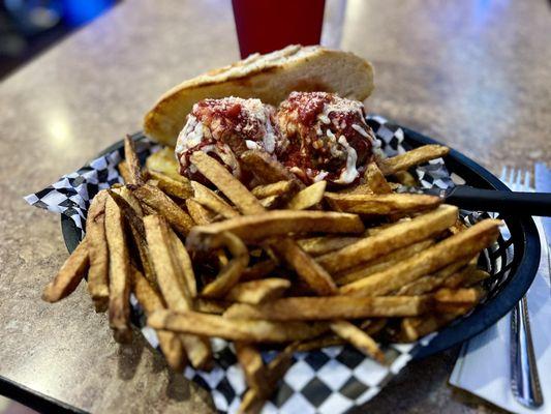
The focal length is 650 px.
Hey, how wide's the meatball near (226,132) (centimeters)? The real width of the meatball near (226,132) is roughly 6.1 centimeters.
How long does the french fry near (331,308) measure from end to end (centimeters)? The actual length of the french fry near (331,308) is close to 9.4 centimeters.
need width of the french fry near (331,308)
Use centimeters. Width-wise, the french fry near (331,308) comes in at 1.0 centimeters.
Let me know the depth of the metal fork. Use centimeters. The camera depth at the metal fork is 33.6 centimeters.
